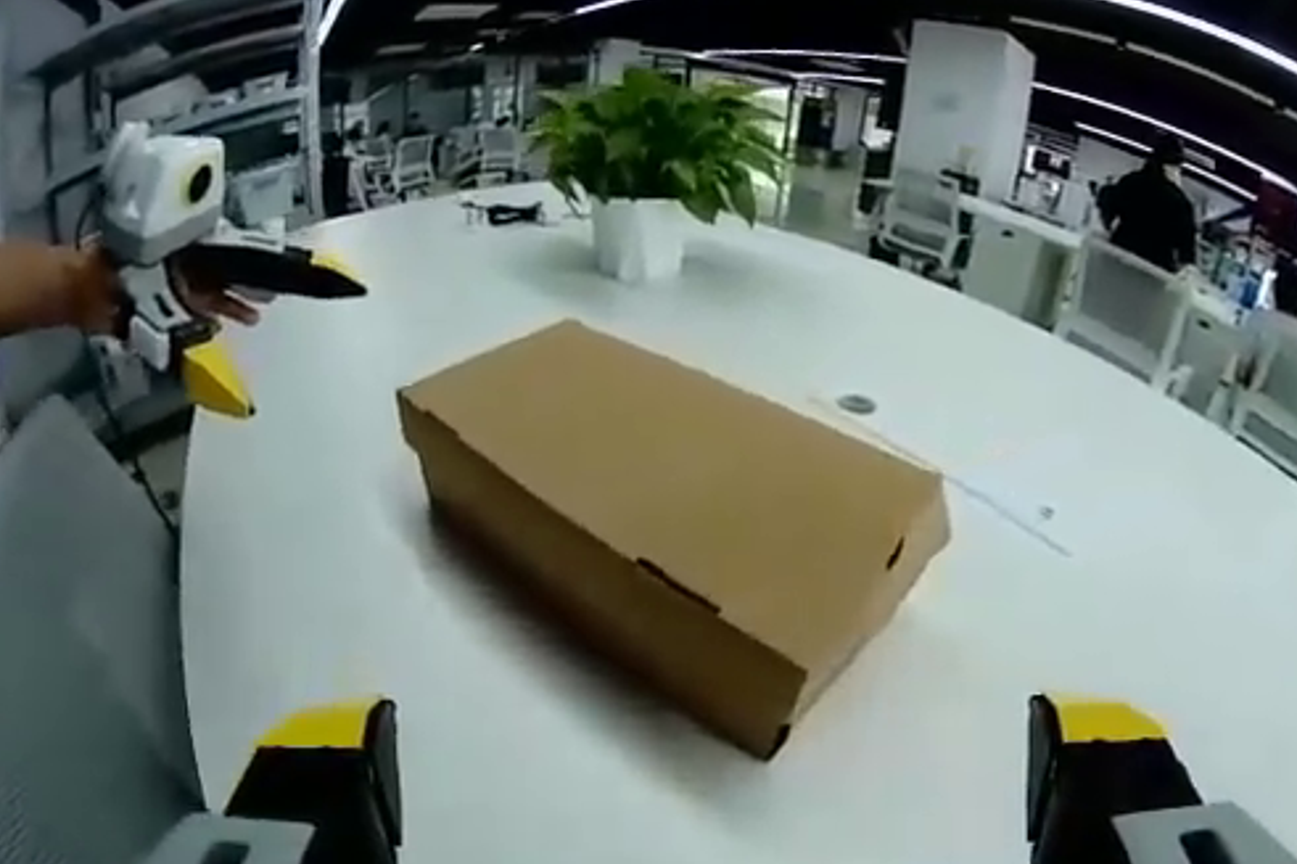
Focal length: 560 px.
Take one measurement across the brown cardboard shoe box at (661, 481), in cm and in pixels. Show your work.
Actual size: about 16.5 cm
Endpoints: (563, 612), (733, 386)
Size in pixels = sqrt((733 - 563)^2 + (612 - 386)^2) = 283 px
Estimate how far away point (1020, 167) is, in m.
4.702
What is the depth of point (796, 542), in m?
0.238
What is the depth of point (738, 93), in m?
0.682
